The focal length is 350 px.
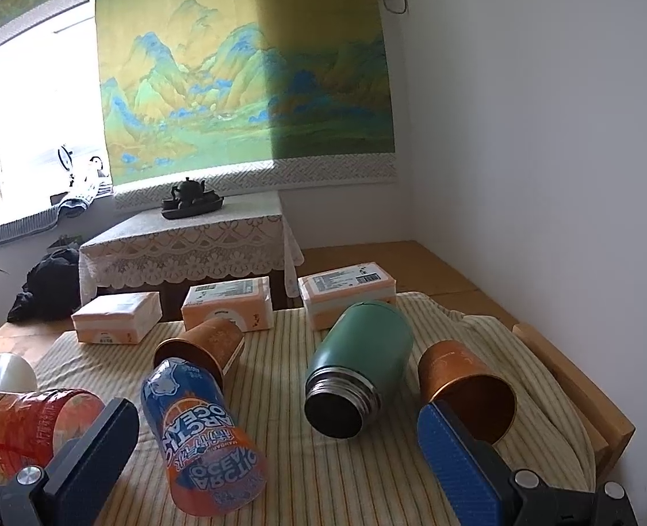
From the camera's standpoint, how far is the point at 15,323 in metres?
1.156

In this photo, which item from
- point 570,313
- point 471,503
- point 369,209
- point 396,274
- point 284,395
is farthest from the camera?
point 369,209

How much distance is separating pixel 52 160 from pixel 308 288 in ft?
8.894

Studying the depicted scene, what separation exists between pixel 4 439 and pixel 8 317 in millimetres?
1628

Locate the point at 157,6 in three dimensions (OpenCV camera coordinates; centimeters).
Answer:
(-77.2, -135.6, 131.9)

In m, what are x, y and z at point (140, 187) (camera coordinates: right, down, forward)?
(-0.913, -0.407, 1.608)

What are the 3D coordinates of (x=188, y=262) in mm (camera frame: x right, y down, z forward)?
(-427, -8, 1076)

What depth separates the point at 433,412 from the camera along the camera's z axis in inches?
3.94

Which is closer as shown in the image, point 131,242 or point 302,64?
point 131,242

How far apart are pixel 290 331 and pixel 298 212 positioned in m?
1.407

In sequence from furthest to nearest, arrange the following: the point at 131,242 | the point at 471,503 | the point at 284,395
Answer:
the point at 131,242 > the point at 284,395 > the point at 471,503

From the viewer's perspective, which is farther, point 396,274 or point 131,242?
point 396,274

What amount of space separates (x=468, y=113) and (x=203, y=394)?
52.13 inches

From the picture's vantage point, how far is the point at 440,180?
152.0cm

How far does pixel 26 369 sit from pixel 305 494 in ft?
1.023

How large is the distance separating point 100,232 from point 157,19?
1195mm

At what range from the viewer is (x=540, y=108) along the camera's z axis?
2.608ft

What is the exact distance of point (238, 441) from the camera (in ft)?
0.617

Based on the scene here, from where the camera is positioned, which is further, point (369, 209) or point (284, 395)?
point (369, 209)

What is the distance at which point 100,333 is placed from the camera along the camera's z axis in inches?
15.85

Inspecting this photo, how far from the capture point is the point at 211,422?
0.651 feet

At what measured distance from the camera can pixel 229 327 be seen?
351 mm

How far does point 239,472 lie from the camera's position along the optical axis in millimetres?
185
